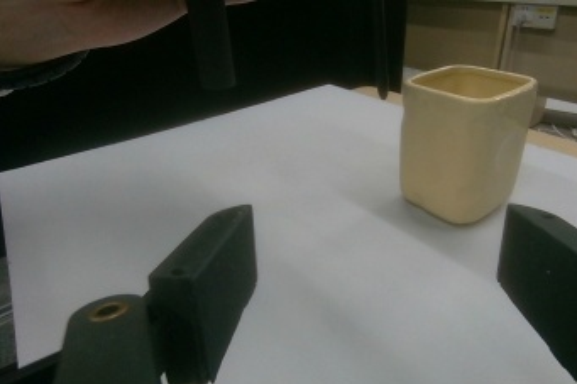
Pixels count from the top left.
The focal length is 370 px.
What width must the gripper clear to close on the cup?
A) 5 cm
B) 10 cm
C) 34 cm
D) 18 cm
B
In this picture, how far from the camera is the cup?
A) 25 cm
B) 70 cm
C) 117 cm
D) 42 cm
A
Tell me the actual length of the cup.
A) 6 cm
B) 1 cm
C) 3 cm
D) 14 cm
D
